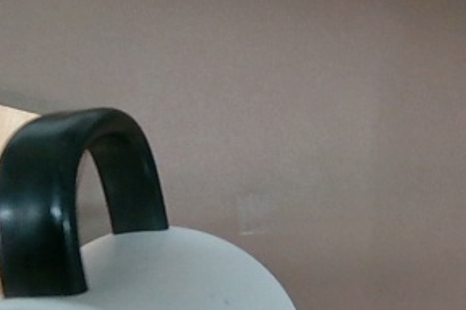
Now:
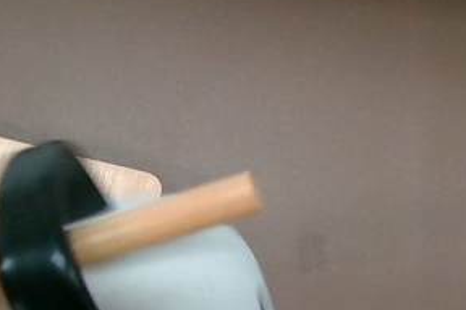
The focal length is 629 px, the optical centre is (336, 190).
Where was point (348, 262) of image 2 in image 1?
[290, 222]
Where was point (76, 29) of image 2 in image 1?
out of view
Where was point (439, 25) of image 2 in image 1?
out of view
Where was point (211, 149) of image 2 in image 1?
[141, 99]
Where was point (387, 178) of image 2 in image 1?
[337, 134]
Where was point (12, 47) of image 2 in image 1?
out of view
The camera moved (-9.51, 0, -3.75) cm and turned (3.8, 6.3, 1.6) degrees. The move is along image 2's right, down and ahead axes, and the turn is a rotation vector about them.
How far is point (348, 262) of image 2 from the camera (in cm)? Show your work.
Same point in image 1: (290, 222)
Lens distortion: small
Corrected for the turn = (290, 222) rotated by (-3.8, -6.3, -1.6) degrees = (221, 267)
Disparity in x = 221 - 348 = -127 px
Pixels from centre = 221 - 336 = -115 px
Depth = (focal length × move right - pixels from centre × move ahead) / disparity = (629 × (-9.51) - (-115) × (-3.75)) / (-127) = (-5981.79 - 431.25) / (-127) = -6413.04 / (-127) = 50.5 cm
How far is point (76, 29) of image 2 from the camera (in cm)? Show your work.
Same point in image 1: out of view, so can't triangulate
Estimated depth ≈ 44.3 cm
